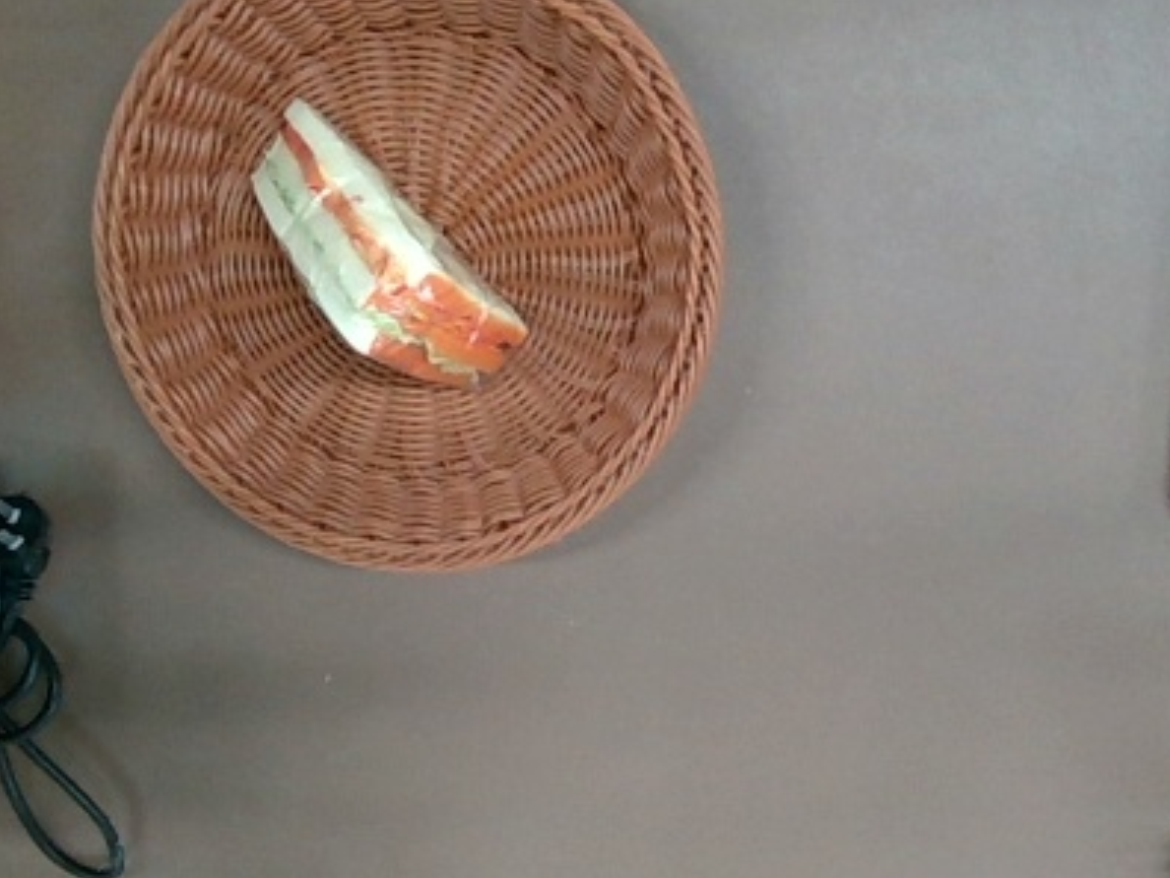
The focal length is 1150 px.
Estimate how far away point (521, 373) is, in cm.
58.5
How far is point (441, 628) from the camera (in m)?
0.635
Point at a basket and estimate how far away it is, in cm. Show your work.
Location: (500, 90)
Edge pixels: (96, 243), (722, 243)
Size in pixels = 722 - 96 = 626 px
Actual size ≈ 29.0 cm
Depth = focal length × actual size / size in pixels = 1150 × 29.0 / 626 = 53.3 cm
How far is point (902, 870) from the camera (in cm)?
66.9
